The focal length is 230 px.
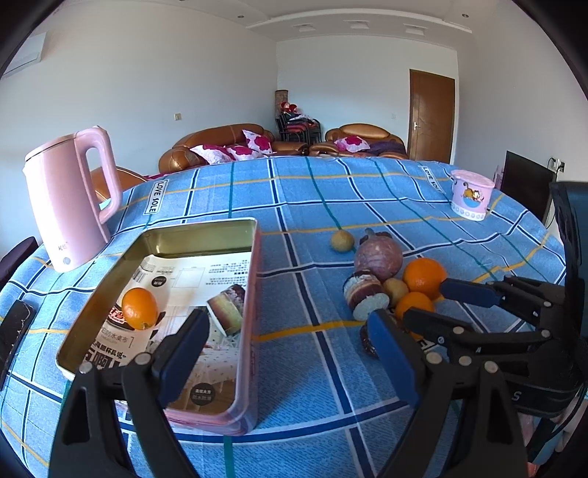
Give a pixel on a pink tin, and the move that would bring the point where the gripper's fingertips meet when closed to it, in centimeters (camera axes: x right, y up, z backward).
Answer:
[254,294], offset (-2.4, 0.4, -2.9)

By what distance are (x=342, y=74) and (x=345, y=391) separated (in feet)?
14.961

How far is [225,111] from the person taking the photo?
2766 mm

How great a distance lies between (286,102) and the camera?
353.8 centimetres

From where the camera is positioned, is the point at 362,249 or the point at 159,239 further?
the point at 159,239

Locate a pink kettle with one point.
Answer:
(70, 199)

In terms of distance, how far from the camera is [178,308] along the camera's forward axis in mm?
191

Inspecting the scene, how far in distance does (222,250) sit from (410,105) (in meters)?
4.346

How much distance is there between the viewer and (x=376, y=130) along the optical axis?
3.157 m

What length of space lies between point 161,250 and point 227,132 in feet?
9.611

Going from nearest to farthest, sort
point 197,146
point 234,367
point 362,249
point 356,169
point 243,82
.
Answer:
point 234,367 → point 362,249 → point 356,169 → point 197,146 → point 243,82

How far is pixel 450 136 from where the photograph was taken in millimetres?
2887

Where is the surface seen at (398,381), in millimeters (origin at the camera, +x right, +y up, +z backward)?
(43, -50, -68)

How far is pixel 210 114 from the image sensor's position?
2549 mm

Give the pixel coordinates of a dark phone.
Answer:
(13, 331)

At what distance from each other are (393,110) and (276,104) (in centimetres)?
225.1

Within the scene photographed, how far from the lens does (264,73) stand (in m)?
3.171

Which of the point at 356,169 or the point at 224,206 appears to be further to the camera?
the point at 356,169

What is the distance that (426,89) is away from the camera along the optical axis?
261.5 centimetres

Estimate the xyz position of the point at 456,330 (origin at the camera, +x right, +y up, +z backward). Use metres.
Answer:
(0.094, -0.044, -0.094)
